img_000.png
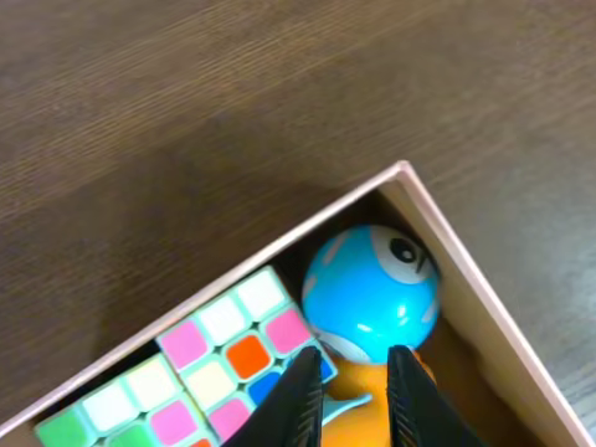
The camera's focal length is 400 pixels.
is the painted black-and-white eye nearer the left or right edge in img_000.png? right
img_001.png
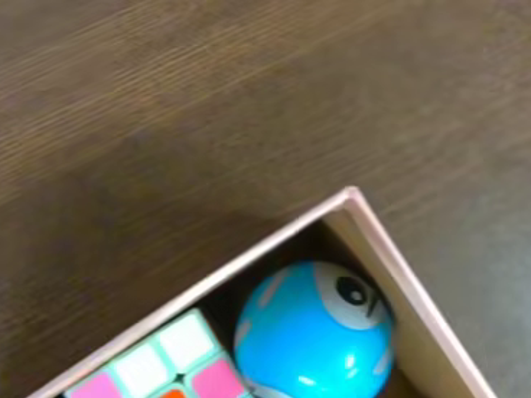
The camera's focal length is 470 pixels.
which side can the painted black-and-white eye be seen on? right
